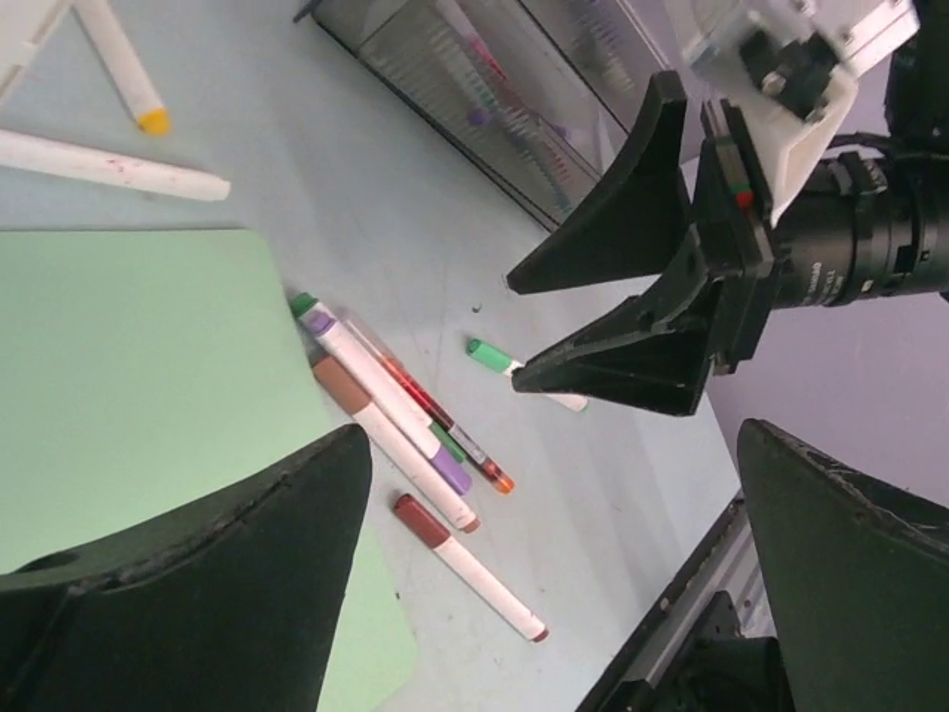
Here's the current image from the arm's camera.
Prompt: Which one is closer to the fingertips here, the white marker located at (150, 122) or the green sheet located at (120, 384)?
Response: The green sheet

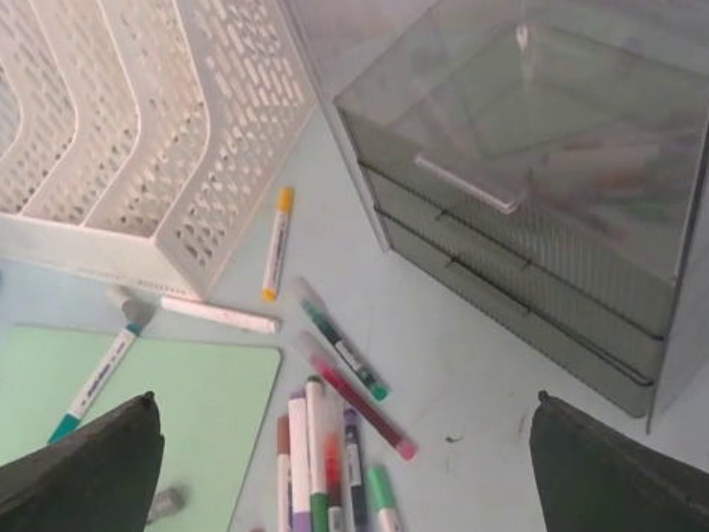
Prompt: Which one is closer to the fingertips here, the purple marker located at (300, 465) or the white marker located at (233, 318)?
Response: The purple marker

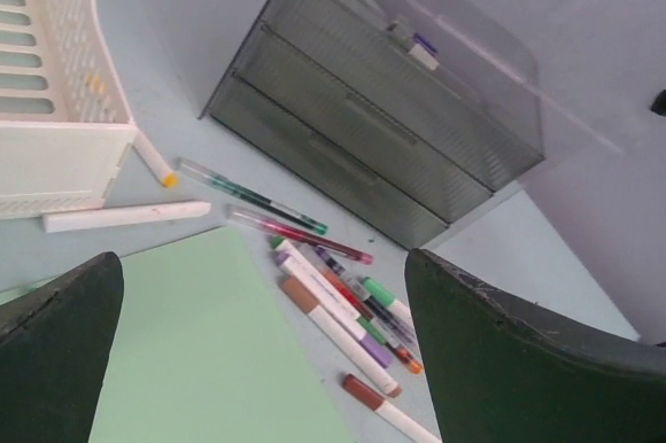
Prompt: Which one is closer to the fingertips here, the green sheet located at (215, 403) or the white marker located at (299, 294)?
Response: The green sheet

